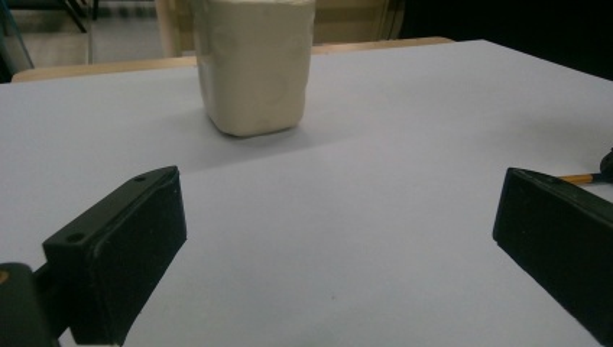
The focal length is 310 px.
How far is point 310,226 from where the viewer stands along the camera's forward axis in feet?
0.667

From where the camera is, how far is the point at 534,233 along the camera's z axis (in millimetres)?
80

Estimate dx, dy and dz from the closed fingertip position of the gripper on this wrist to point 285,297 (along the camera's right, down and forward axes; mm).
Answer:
(-21, 62, 51)

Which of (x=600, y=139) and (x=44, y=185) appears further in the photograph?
(x=600, y=139)

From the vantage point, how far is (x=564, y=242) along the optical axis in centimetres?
7.2

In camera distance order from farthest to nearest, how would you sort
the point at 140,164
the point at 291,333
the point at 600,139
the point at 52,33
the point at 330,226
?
1. the point at 52,33
2. the point at 600,139
3. the point at 140,164
4. the point at 330,226
5. the point at 291,333

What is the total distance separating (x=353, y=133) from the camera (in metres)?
0.302

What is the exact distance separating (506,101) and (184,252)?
16.43 inches

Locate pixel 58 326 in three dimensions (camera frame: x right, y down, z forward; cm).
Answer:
(-4.5, 2.8, 5.7)

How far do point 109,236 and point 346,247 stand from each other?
0.149m

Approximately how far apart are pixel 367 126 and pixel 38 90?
0.339 metres

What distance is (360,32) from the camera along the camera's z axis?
187.3 centimetres

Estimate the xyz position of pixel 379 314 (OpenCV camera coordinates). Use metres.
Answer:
(0.037, 0.072, 0.160)

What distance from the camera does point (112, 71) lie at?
0.415m

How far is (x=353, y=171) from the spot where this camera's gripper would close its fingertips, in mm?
146

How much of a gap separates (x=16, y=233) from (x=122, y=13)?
12.911 feet

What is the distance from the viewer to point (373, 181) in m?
0.246

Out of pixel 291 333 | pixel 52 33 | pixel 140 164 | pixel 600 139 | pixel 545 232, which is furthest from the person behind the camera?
pixel 52 33

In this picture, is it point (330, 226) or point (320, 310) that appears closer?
point (320, 310)

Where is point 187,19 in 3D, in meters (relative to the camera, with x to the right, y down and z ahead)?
(-0.552, -0.714, 1.444)

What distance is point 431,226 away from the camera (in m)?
0.213

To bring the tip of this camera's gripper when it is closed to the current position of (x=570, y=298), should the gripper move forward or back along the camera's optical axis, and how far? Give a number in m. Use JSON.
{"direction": "back", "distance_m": 0.041}

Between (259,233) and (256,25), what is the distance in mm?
140

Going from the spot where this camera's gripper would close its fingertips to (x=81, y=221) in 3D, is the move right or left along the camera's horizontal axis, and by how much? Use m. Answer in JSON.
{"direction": "left", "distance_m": 0.055}

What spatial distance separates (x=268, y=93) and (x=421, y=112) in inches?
7.57

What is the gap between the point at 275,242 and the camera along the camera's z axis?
7.48 inches
